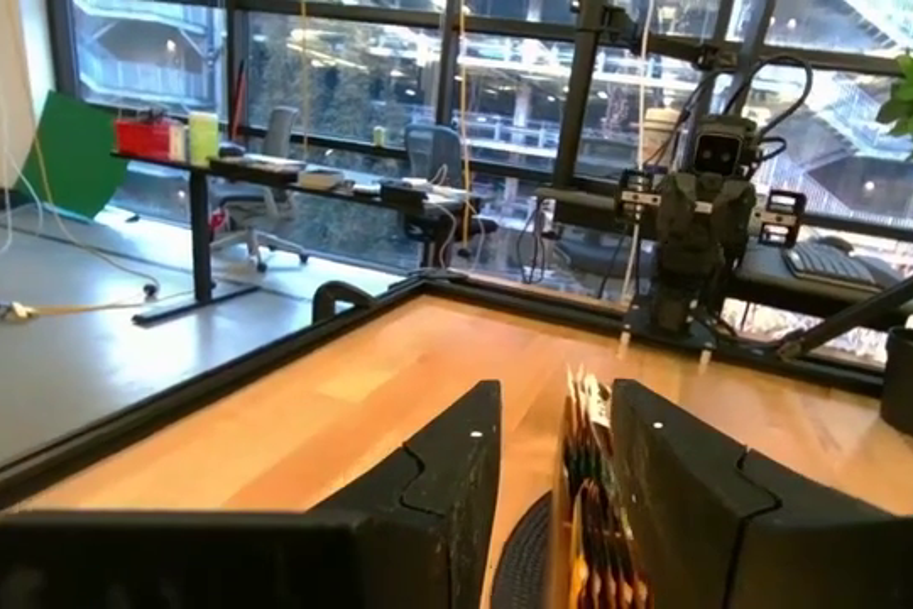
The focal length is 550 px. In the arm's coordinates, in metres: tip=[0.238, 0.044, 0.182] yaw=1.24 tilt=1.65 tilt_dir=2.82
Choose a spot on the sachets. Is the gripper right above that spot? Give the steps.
Sachets: at (587, 457)
Spot straight below the gripper: below the image
Offset right in the image ≈ 0.049 m
Offset up in the image ≈ 0.165 m
Image right, in the arm's axes = (cos(yaw), sin(yaw)) = (cos(1.24), sin(1.24)) = (0.325, 0.946)
Image up, in the arm's axes = (-sin(yaw), cos(yaw)) = (-0.946, 0.325)
Move = offset right × image right + offset up × image up = 0.049 × (0.325, 0.946) + 0.165 × (-0.946, 0.325) = (-0.140, 0.100) m
New position = tip + move = (0.238, 0.044) + (-0.140, 0.100) = (0.098, 0.144) m
Distance to move = √((-0.140)² + 0.100²) = 0.172 m
Lined up (within 0.02 m)? 0.172 ≥ 0.02, so no
